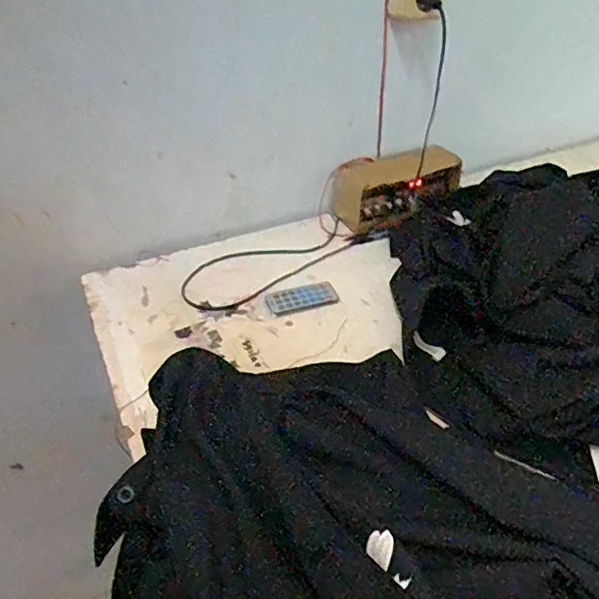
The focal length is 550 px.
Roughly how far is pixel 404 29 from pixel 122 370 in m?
0.565

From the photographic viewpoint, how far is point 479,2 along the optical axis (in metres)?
0.789

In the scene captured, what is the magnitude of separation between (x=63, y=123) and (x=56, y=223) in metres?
0.212

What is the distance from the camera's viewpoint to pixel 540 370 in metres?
0.506

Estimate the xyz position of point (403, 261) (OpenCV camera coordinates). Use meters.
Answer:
(0.132, -0.049, 0.695)

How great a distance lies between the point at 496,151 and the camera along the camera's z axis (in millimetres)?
942

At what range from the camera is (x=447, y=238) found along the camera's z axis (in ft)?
2.259

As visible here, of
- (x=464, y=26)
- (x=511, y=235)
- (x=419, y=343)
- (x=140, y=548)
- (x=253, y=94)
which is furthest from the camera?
(x=464, y=26)

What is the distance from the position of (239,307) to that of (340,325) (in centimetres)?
12.4

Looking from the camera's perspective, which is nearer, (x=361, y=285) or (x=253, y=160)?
(x=361, y=285)

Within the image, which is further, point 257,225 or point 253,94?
point 257,225

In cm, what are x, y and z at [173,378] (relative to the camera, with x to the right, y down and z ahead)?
(-9.5, 6.0, 41.6)

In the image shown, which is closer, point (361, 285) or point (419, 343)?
point (419, 343)

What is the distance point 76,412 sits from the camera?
35.04 inches

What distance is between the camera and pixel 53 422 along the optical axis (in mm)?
874

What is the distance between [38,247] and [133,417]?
353 mm

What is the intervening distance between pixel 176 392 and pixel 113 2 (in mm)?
361

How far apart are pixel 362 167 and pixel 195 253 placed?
271mm

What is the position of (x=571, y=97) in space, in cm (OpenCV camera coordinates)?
(47.9, -35.6, 96.3)

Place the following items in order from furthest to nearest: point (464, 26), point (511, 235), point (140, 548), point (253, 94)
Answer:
point (464, 26) → point (253, 94) → point (511, 235) → point (140, 548)

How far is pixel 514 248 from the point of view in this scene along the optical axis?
0.617 meters

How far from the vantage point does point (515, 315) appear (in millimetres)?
552

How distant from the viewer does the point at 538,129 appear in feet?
3.159
